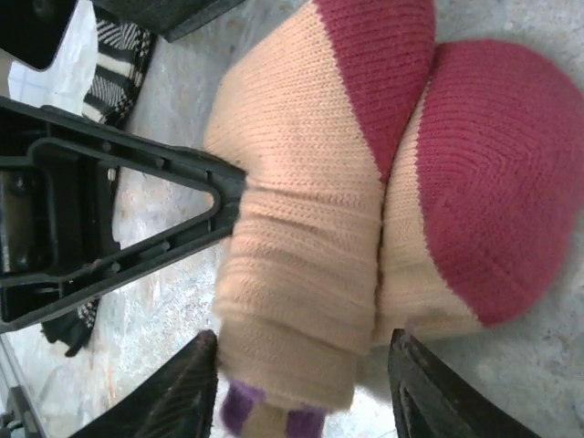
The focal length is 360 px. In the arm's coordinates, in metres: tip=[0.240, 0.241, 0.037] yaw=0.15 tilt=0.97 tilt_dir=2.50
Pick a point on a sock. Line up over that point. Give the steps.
Sock: pixel (485, 191)
Spot straight below the gripper: (303, 350)
Gap right in the image ≈ 0.044 m
Gap up in the image ≈ 0.038 m
Image right, in the arm's axes = (cos(yaw), sin(yaw)) = (cos(0.15), sin(0.15)) = (0.989, 0.149)
Image up, in the arm's axes = (-sin(yaw), cos(yaw)) = (-0.149, 0.989)
Move = gap right × image right + gap up × image up = 0.044 × (0.989, 0.149) + 0.038 × (-0.149, 0.989) = (0.038, 0.044) m
New position = tip + move = (0.240, 0.241) + (0.038, 0.044) = (0.278, 0.285) m
Length of the move = √(0.038² + 0.044²) = 0.058 m
Lined up before moving (within 0.02 m)? 0.058 ≥ 0.02, so no
